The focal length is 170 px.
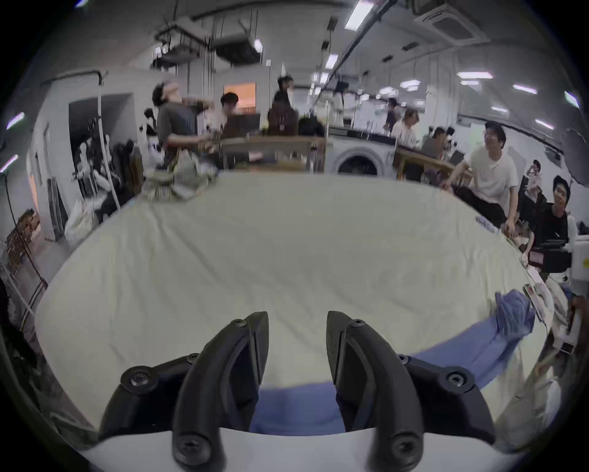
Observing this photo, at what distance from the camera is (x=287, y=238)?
402mm

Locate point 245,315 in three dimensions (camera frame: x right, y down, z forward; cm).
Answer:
(-7.4, 11.8, 24.1)

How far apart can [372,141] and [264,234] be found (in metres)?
1.22

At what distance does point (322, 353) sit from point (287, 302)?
97 mm

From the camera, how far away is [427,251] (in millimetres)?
375

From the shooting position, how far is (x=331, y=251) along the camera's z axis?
369 mm

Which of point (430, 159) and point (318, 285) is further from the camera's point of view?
point (430, 159)

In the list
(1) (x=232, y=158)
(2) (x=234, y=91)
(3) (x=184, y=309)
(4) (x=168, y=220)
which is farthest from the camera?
(2) (x=234, y=91)

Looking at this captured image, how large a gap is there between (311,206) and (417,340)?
0.46 m

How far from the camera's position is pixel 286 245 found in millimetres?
380

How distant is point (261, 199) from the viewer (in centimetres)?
58.6

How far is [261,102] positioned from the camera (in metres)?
4.59

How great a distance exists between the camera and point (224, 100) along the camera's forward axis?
1.46 metres

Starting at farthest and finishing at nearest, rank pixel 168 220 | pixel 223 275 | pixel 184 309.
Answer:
pixel 168 220 → pixel 223 275 → pixel 184 309

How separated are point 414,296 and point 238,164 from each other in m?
1.89

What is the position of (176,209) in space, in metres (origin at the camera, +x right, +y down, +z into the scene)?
(-0.409, -0.094, 0.510)

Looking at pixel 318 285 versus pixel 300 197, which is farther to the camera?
pixel 300 197

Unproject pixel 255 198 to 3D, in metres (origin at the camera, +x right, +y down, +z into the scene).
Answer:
(-0.138, -0.132, 0.588)

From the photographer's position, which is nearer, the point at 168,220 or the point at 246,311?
the point at 246,311

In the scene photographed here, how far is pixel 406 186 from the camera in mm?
870

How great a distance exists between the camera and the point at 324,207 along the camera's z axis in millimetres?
546

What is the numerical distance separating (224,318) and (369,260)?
0.30 metres

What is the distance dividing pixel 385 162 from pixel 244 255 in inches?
54.25
